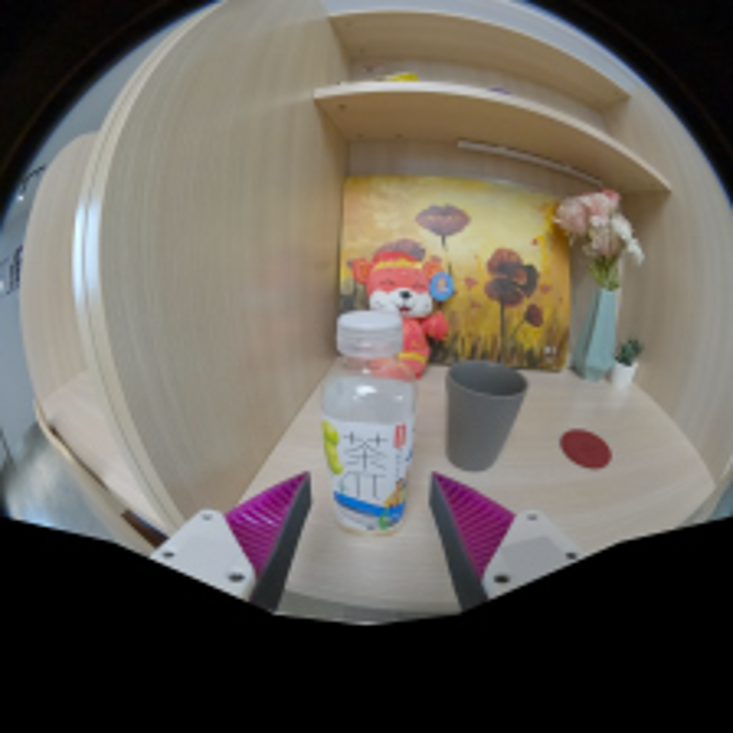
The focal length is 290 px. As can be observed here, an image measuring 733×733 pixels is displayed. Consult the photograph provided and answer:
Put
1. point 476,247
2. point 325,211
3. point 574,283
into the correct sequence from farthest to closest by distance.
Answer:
1. point 574,283
2. point 476,247
3. point 325,211

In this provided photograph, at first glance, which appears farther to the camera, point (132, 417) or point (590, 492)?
point (590, 492)

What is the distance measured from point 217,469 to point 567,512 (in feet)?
1.14

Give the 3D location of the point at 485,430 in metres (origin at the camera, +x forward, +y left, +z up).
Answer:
(0.257, -0.115, -0.063)

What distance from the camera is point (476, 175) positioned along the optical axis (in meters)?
0.50

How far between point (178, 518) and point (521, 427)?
1.394 ft

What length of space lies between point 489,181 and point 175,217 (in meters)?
0.63

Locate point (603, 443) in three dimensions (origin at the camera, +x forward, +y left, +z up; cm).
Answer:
(29.6, -34.7, -11.4)

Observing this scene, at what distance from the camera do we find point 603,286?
418mm

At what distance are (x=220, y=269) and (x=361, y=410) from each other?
0.546 ft

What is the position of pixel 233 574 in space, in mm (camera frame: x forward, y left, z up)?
(61, 40, -63)

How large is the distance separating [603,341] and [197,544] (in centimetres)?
67.2

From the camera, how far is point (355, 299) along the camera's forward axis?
1.856 ft

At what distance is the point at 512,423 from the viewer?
0.861 ft

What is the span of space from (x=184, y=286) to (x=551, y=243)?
0.64m

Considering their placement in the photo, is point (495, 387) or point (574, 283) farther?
point (574, 283)

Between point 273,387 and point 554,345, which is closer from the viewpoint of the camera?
point 273,387

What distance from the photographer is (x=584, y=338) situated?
0.49 meters

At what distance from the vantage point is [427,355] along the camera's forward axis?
19.68 inches

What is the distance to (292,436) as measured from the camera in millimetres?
357

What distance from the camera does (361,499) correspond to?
0.19 m

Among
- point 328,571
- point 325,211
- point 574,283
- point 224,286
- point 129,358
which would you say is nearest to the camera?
point 129,358

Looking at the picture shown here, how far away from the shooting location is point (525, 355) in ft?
1.75
